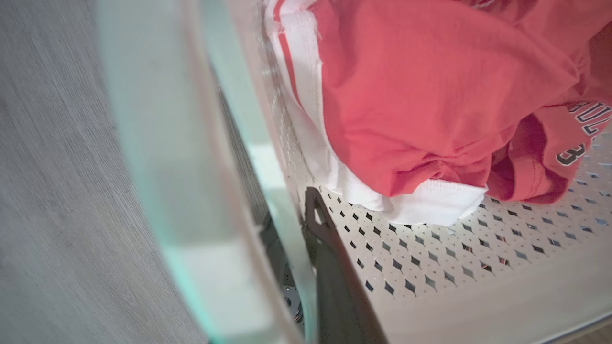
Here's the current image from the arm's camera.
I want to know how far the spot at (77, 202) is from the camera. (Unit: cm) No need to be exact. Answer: 39 cm
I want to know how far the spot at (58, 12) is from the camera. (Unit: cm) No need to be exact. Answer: 31 cm
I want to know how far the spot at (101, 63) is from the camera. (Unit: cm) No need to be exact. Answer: 34 cm
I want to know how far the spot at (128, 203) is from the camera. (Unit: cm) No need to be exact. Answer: 41 cm
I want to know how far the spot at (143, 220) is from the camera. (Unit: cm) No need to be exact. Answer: 42 cm
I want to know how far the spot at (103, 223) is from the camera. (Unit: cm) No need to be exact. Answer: 41 cm
